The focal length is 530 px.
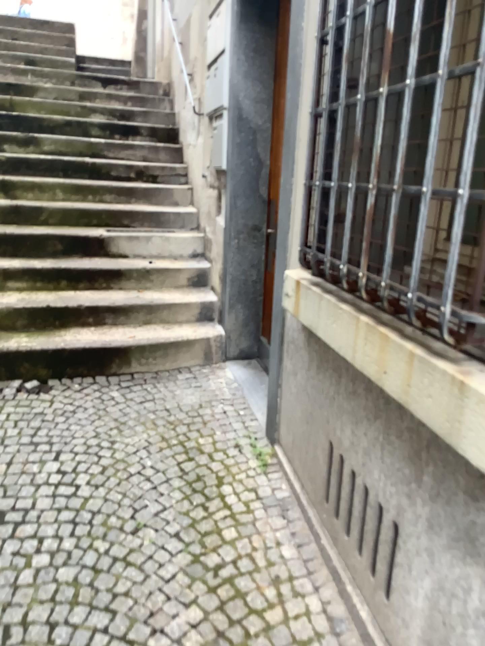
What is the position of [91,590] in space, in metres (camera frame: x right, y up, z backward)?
(-0.44, -0.81, -1.56)

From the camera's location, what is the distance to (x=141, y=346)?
316cm

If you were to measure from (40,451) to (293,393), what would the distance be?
1097 millimetres

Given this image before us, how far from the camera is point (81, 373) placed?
117 inches

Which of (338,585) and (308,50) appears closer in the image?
(338,585)

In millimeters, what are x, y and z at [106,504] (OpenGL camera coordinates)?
(-490, -684, -1917)

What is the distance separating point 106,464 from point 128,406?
52 centimetres

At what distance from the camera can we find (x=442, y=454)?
1074 millimetres

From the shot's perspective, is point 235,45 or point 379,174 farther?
point 235,45

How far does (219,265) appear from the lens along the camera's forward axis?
3.42m

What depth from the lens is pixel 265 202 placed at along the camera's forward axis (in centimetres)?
296

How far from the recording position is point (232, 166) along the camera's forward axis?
3119 millimetres

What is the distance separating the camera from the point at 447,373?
93 cm

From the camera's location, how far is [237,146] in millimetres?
3061

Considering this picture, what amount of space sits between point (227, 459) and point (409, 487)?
110 centimetres

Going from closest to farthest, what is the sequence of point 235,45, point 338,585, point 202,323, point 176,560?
point 338,585 < point 176,560 < point 235,45 < point 202,323

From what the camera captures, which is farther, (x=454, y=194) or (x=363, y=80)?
(x=363, y=80)

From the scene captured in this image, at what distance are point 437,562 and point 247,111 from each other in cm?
252

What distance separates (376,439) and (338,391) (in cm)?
25

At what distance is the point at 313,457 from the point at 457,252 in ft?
3.50

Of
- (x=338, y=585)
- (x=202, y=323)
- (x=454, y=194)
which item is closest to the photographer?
(x=454, y=194)

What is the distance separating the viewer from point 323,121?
5.18ft

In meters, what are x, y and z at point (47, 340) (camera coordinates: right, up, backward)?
(-1.05, -0.13, -2.87)
